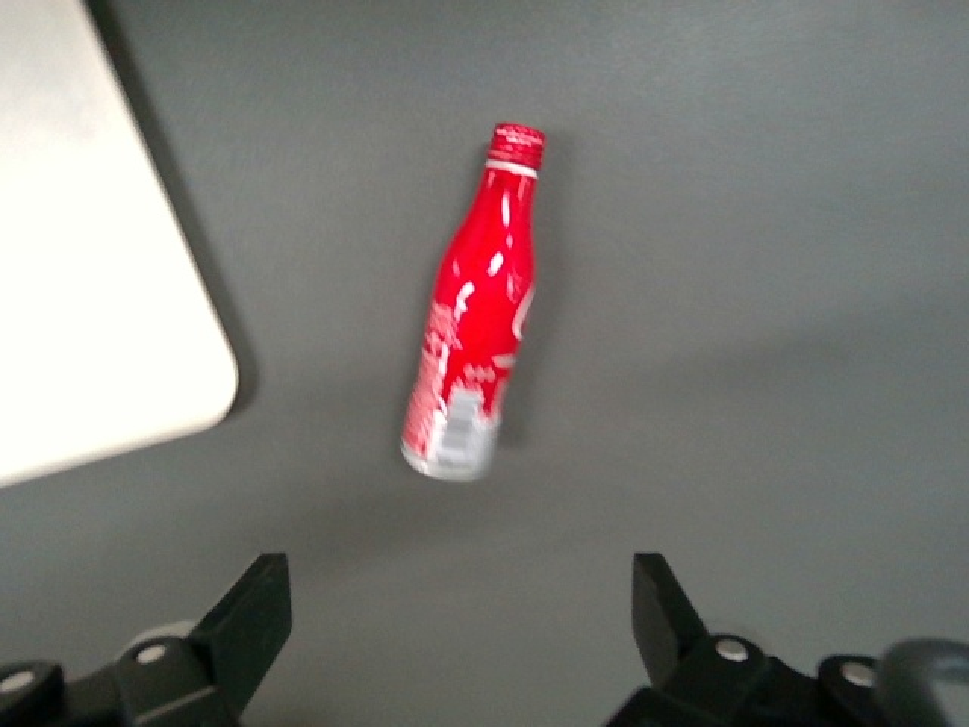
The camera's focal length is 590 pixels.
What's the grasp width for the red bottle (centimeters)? 5.0
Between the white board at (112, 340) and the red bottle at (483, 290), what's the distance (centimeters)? 22.8
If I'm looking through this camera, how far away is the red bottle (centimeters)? 29.4
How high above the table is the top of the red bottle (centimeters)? 4.8
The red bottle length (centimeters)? 18.9
